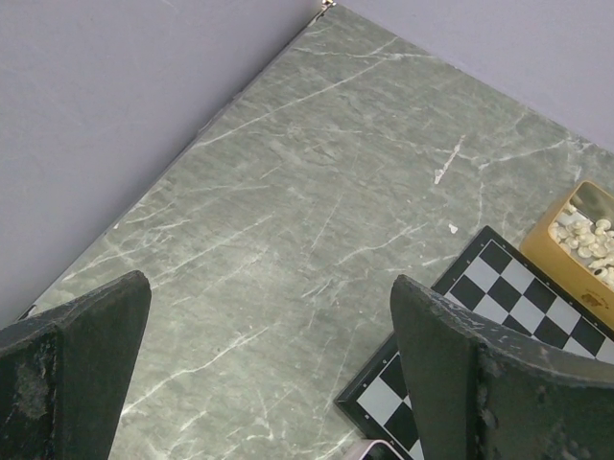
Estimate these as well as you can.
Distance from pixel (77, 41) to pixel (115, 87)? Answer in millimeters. 64 millimeters.
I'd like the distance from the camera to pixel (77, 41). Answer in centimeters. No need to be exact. 31 centimeters.
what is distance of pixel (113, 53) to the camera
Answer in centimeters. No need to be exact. 35 centimeters.
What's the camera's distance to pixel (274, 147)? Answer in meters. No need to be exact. 0.53 meters.
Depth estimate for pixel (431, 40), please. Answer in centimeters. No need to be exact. 65 centimeters.
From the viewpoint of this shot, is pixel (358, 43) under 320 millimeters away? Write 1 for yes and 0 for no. 0
